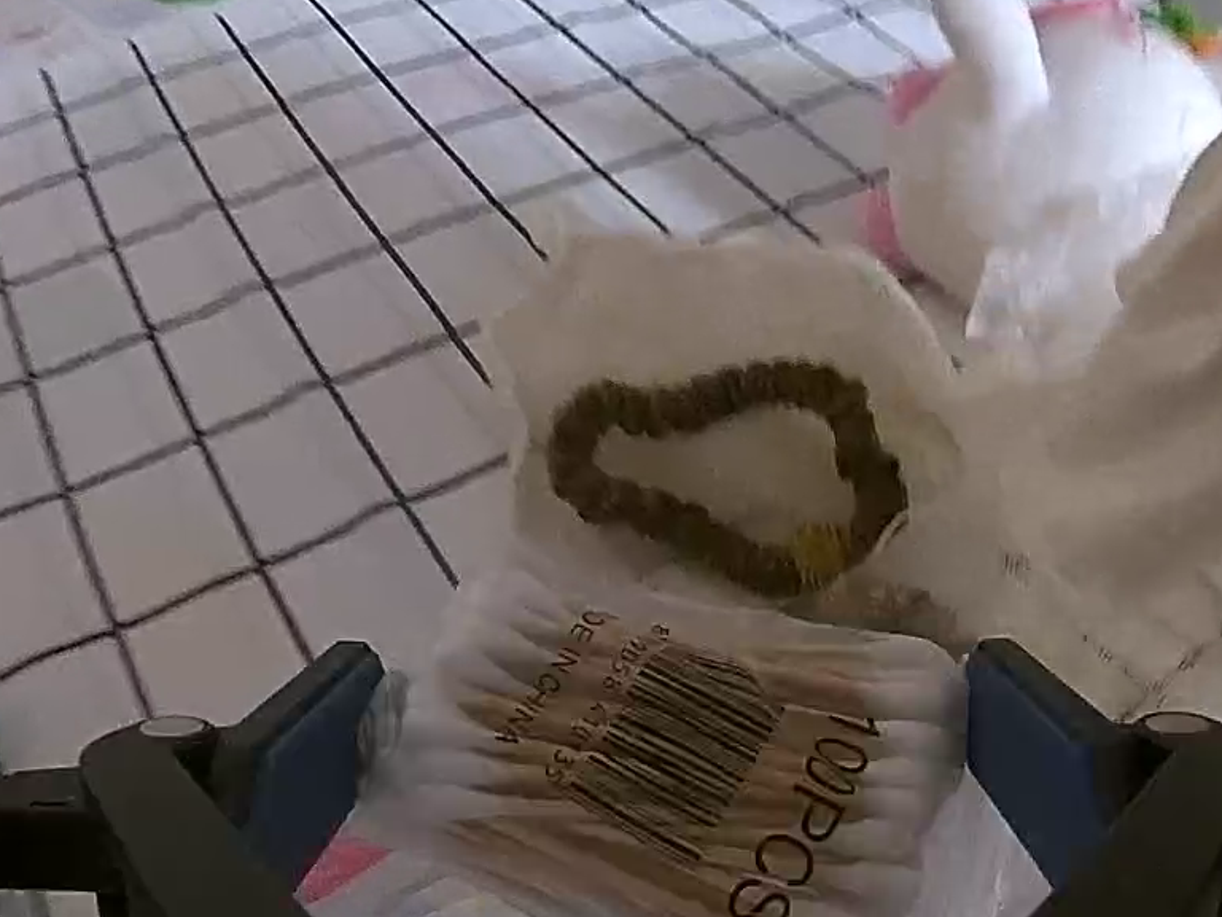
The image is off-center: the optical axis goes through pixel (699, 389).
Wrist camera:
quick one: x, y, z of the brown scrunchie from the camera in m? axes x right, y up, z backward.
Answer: (0.022, -0.002, -0.276)
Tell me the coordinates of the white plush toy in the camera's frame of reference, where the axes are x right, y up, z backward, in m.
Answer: (0.100, 0.068, -0.287)
